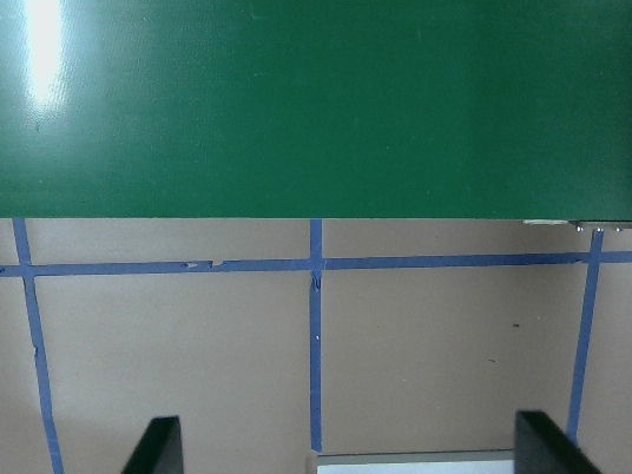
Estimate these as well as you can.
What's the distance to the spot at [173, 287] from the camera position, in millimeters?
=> 466 millimeters
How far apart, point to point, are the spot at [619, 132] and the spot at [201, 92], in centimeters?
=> 28.1 centimeters
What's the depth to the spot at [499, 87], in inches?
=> 14.1 inches
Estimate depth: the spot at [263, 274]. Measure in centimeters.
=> 46.5 centimeters
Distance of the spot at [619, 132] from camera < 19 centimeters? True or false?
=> False
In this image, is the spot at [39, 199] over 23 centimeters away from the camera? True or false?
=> True
